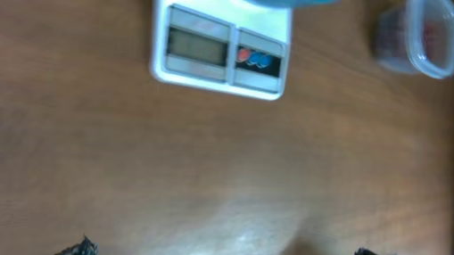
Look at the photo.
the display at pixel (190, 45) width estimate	2.2cm
